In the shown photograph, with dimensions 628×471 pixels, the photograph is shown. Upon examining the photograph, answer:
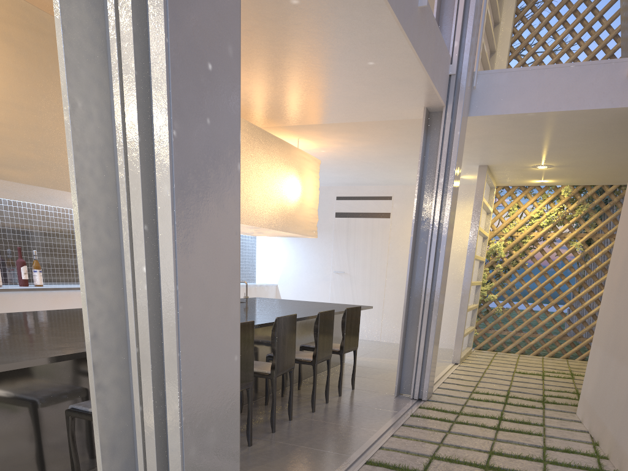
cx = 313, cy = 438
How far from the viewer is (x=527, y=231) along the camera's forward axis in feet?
12.6

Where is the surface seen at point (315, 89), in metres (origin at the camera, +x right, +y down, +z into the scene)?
(0.01, -1.34, 1.93)

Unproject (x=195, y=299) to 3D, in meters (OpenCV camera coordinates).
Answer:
(-0.15, -0.18, 0.65)

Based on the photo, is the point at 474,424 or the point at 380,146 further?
the point at 380,146

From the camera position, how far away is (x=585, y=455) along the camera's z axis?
1.80 metres

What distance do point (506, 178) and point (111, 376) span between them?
3.62 meters

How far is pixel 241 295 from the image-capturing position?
4.11 m

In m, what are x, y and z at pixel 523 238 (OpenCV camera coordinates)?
(1.63, -1.56, 3.93)

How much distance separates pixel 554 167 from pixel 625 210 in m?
1.32

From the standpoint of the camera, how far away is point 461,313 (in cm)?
339

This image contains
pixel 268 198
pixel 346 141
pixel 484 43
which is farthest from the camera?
pixel 484 43

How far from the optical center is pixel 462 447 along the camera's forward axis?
5.95ft

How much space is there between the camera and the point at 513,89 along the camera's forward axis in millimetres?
2079

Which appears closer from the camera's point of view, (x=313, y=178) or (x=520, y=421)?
(x=520, y=421)

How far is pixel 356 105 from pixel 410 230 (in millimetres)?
2047

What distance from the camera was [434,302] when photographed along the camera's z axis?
2.27m

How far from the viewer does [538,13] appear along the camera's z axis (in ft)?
11.4

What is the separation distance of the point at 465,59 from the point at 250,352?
1.50 meters

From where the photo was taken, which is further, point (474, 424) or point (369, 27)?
point (474, 424)

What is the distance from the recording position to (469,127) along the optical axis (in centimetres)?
232

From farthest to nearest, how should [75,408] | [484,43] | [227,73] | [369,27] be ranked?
[484,43] > [369,27] > [75,408] > [227,73]

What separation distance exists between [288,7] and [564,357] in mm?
3380

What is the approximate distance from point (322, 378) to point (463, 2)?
1.68 m
